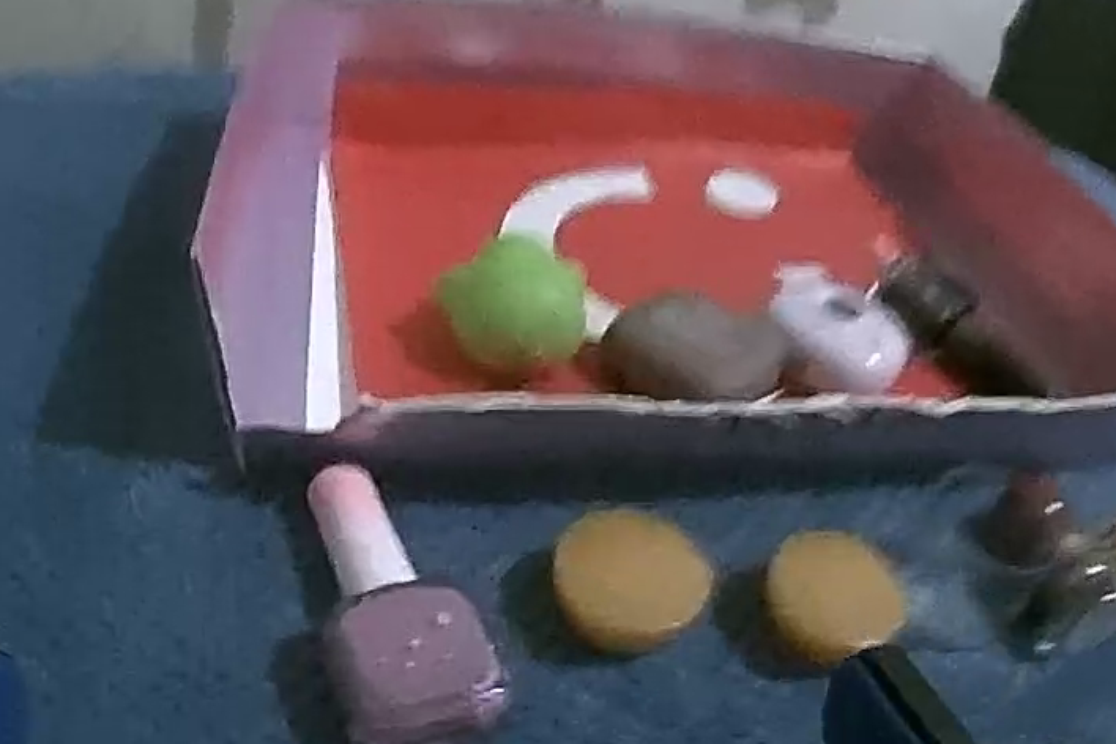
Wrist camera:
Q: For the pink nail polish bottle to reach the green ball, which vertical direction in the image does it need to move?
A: up
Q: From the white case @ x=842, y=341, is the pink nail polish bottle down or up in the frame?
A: down
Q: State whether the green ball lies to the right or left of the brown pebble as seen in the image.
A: left
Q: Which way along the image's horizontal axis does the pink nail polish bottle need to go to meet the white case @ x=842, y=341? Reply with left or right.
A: right
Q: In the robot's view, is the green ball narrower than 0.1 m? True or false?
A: true
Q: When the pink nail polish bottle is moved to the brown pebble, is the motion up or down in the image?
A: up
